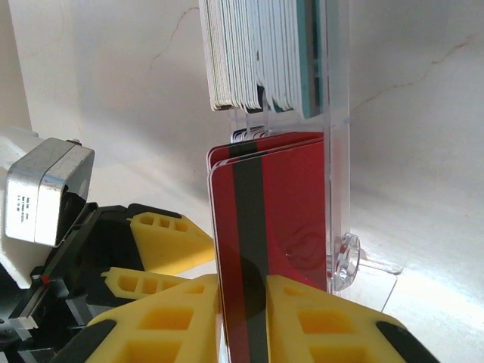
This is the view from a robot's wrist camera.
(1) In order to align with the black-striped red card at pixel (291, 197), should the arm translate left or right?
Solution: Right
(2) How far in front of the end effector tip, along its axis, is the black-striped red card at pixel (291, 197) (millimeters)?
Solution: 7 mm
